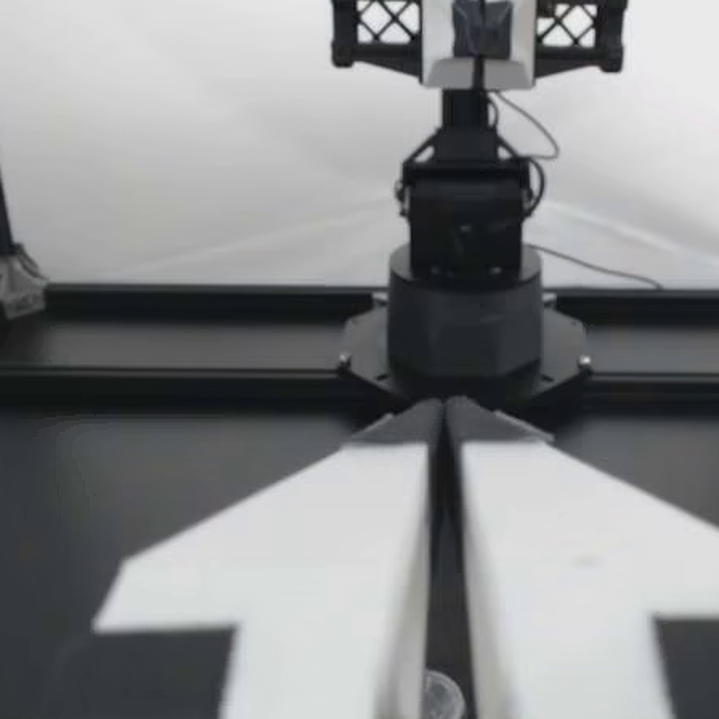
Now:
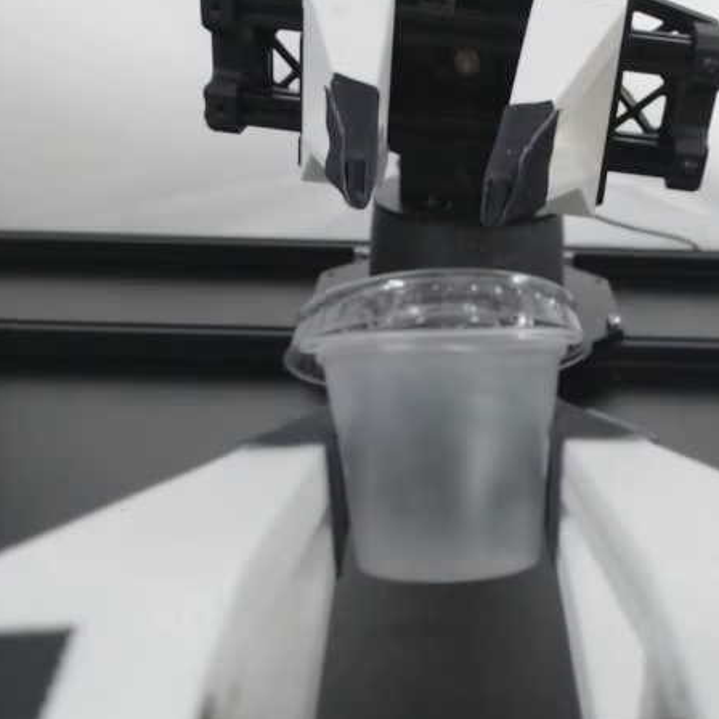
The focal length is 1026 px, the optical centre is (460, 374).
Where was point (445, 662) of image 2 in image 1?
[452, 633]
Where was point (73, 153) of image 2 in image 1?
[132, 211]
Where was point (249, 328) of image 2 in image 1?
[293, 372]
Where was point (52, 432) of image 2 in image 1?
[147, 463]
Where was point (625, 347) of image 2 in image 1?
[594, 382]
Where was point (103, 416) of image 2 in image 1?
[184, 449]
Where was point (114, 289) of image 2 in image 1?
[178, 336]
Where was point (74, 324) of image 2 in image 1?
[153, 371]
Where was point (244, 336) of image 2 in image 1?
[290, 379]
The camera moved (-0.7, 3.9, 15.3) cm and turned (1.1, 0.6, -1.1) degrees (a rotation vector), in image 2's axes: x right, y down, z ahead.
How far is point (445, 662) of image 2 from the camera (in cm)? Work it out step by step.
Match in image 1: (452, 633)
Lens distortion: small
Corrected for the turn = (452, 633) rotated by (-1.1, -0.6, 1.1) degrees = (436, 654)
Parallax in x = 436 - 445 = -9 px, too small to triangulate
Depth ≈ 38.1 cm
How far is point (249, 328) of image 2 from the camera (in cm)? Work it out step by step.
Match in image 1: (293, 372)
Lens distortion: small
Corrected for the turn = (293, 372) rotated by (-1.1, -0.6, 1.1) degrees = (282, 388)
Parallax in y = 388 - 328 = 60 px
Pixels from centre = 388 - 374 = 14 px
Depth = (focal length * move down - pixels from centre * move ahead) / parallax = (1026 * 3.9 - 14 * 15.3) / 60 = (4001.4 - 214.2) / 60 = 3787.2 / 60 = 63.1 cm
